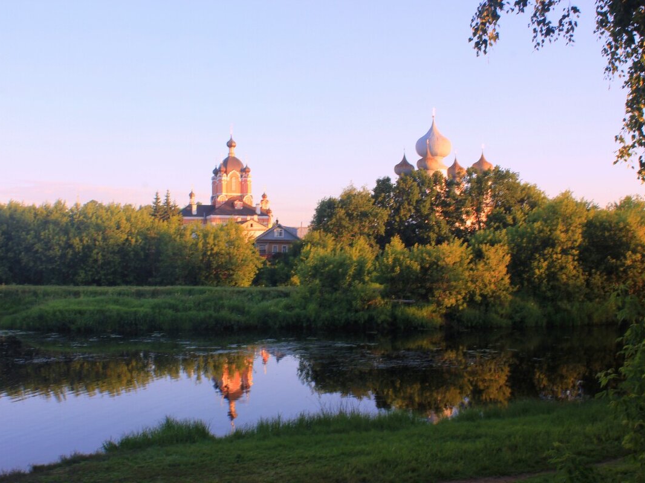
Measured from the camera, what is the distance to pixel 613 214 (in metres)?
37.3

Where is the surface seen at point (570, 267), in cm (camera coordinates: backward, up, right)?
(-3491, -136, 1308)

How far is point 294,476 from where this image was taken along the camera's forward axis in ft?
28.6

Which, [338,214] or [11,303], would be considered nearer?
[11,303]

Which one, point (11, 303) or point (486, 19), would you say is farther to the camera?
point (11, 303)

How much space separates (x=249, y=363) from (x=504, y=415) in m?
12.0

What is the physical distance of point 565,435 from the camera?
1032 centimetres

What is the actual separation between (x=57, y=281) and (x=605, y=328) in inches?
1414

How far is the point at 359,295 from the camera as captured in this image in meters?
32.4

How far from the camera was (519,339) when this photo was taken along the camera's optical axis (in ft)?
95.5

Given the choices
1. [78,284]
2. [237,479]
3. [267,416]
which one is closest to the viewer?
[237,479]

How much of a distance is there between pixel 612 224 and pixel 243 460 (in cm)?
3202

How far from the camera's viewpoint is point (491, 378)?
799 inches

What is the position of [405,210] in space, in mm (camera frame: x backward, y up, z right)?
(-51602, 2442, 6537)

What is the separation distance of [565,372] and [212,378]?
11119mm

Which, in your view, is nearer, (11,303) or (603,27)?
(603,27)

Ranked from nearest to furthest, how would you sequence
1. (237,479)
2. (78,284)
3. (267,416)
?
(237,479), (267,416), (78,284)

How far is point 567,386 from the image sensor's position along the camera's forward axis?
60.5 feet

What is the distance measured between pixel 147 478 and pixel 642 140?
317 inches

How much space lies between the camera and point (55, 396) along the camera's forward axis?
1783 centimetres

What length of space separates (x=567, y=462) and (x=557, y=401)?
10.7m

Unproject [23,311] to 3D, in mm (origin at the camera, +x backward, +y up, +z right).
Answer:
(-35015, -3754, -16061)

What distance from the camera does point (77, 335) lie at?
30.6 meters
